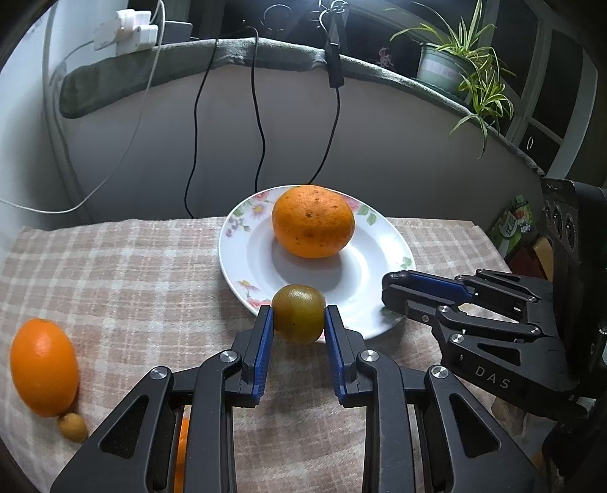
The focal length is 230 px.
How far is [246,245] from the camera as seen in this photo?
0.20 meters

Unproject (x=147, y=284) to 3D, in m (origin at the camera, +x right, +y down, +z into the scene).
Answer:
(-0.133, 0.028, 0.171)

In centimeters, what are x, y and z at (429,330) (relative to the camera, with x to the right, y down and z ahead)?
(12.6, 7.6, 19.2)

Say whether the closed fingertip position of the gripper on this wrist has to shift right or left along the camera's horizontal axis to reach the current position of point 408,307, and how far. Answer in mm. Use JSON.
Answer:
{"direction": "right", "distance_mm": 68}

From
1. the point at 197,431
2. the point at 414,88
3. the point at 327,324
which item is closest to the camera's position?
the point at 197,431

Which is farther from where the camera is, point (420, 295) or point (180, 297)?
point (180, 297)

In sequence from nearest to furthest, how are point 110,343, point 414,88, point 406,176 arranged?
point 110,343, point 414,88, point 406,176

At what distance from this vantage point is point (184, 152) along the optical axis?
0.30 m

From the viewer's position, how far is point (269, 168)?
1.173 ft

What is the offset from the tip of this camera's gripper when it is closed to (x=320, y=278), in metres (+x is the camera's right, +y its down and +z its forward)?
(0.019, -0.012, 0.076)

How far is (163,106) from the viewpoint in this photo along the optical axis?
0.793 feet

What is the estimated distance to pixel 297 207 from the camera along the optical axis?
0.18m

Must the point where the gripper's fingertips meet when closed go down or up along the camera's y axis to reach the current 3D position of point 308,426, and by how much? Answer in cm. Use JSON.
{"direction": "down", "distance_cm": 8.2}

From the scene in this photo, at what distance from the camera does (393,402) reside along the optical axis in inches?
2.13

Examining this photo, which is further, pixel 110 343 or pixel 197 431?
pixel 110 343

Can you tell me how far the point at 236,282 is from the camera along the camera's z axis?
0.518 ft

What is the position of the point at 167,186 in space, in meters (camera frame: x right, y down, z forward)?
(-0.224, -0.112, 0.339)

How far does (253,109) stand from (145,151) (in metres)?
0.18

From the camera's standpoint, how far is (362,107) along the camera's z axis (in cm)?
30.1

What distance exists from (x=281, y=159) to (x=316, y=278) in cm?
22.7

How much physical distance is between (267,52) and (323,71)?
0.271 feet

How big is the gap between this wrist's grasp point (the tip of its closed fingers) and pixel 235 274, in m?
0.06

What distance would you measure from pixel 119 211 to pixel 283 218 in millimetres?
372

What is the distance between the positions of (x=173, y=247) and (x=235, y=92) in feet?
0.73

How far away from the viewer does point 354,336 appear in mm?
93

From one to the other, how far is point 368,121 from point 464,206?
395 millimetres

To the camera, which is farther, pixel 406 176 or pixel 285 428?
pixel 406 176
